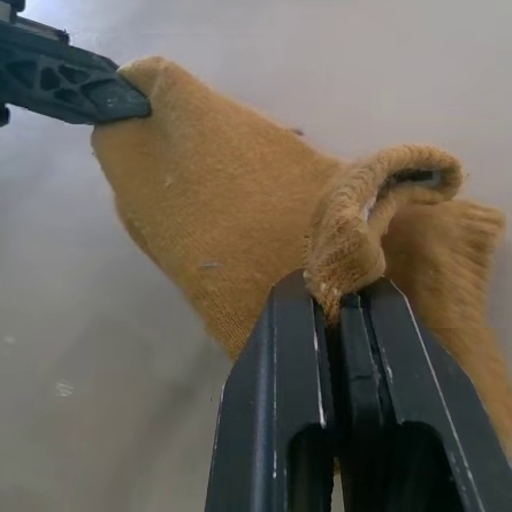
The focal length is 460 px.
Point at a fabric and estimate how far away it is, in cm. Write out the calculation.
Pixel: (228, 200)
Endpoints: (104, 171), (485, 306)
Span in the image = sqrt((485 - 104)^2 + (306 - 171)^2) = 404 px
True span: about 12.7 cm
Distance from the camera = focal length * true span / span in the image = 460 * 12.7 / 404 = 14.5 cm
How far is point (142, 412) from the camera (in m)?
0.144
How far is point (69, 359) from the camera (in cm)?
16.3
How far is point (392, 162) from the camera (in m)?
0.093
